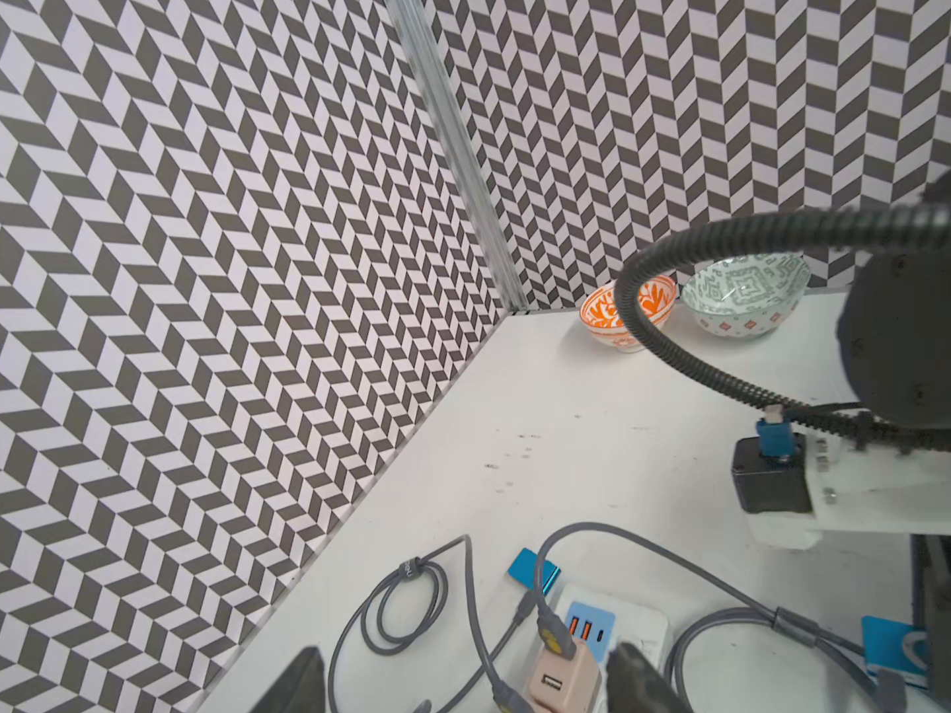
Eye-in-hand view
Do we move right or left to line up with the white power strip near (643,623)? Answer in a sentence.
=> In the photo, the white power strip near (643,623) is found to the right of the gripper.
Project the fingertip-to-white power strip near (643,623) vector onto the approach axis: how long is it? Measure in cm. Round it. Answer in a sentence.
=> Ignoring sideways offset, the white power strip near (643,623) is ahead of the fingertips along the gripper's axis by 15 cm.
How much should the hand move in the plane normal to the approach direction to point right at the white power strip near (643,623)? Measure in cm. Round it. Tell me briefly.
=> You'd move 14 cm to the right and 18 cm down.
